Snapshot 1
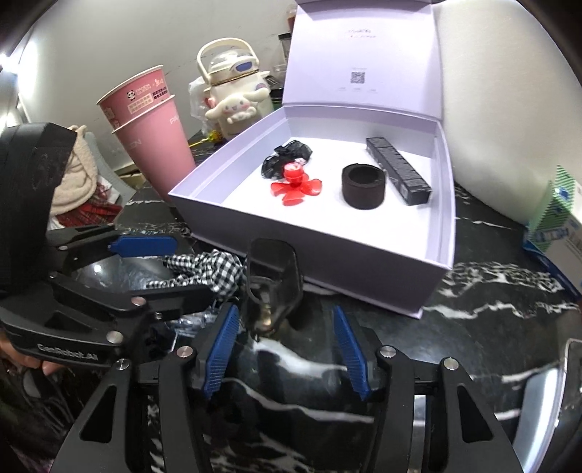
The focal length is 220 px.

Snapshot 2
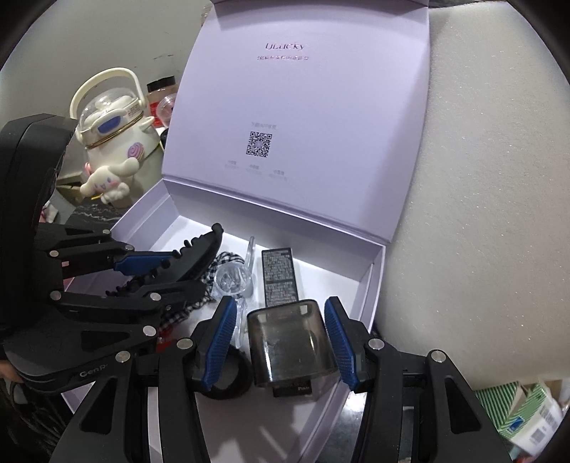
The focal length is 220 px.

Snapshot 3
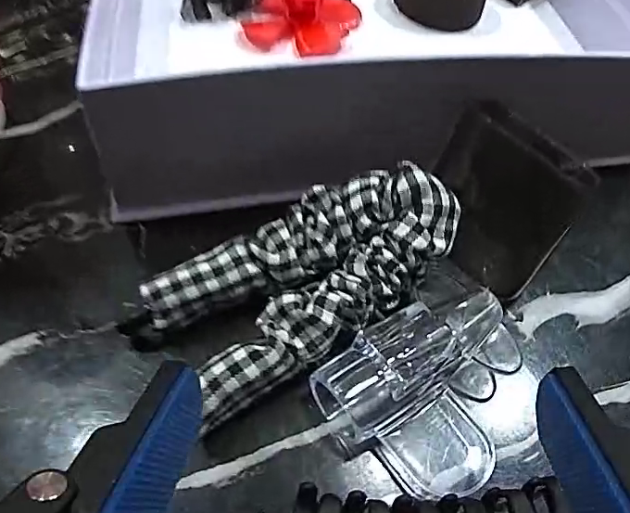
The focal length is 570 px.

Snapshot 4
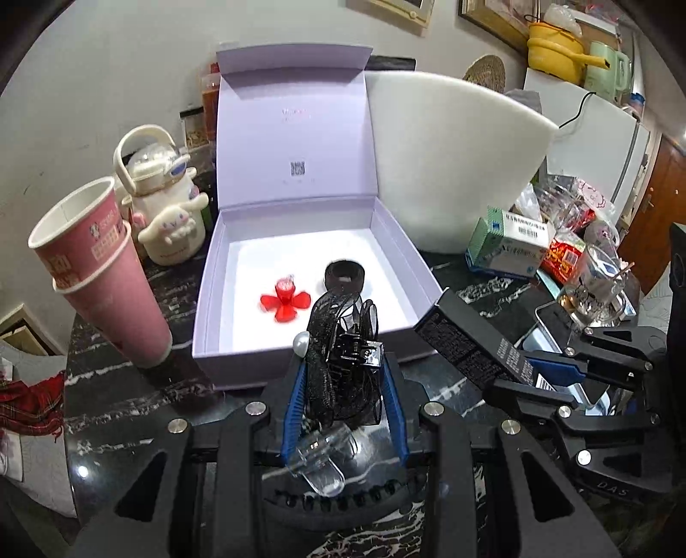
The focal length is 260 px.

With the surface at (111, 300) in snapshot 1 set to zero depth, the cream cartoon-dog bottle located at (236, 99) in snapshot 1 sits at 18.0 cm.
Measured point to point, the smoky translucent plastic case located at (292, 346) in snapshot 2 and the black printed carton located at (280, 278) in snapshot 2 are 6.9 cm apart.
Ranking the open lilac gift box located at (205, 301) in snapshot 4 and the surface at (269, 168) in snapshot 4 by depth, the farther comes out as the surface at (269, 168) in snapshot 4.
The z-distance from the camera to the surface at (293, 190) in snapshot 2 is 15.4 cm.
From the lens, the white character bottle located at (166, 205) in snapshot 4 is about 25.0 cm away.
